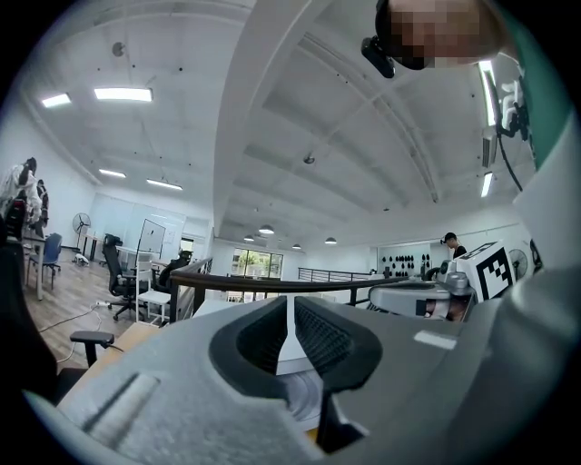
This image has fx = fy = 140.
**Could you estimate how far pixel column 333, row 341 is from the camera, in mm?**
63 mm

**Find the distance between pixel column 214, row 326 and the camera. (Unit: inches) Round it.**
2 in

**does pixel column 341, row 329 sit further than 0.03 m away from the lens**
yes

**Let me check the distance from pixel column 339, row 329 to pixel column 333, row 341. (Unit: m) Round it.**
0.01 m

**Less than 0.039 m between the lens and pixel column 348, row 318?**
no

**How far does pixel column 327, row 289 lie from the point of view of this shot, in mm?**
1135 mm

